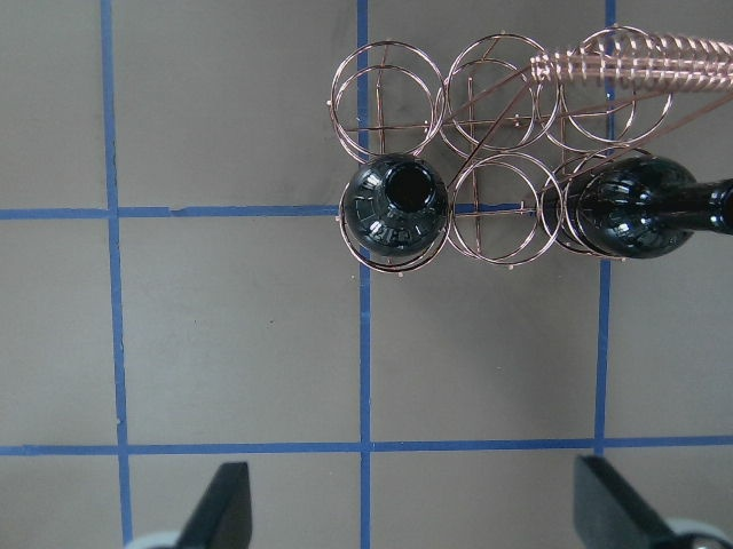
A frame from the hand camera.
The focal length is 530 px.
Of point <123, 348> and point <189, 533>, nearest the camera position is point <189, 533>.
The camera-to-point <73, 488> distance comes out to 53.9 cm.
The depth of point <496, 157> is 47.8 cm.
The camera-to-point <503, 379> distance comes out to 53.5 cm.
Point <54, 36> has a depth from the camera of 49.9 cm.
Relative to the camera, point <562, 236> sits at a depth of 46.3 cm.
